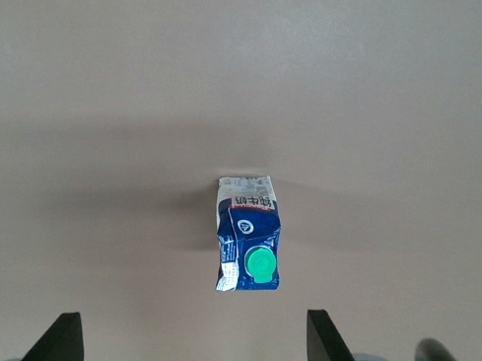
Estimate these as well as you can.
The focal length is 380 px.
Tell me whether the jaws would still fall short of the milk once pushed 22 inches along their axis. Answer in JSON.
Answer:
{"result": false}
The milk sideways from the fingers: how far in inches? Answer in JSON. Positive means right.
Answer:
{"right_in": 1.6}
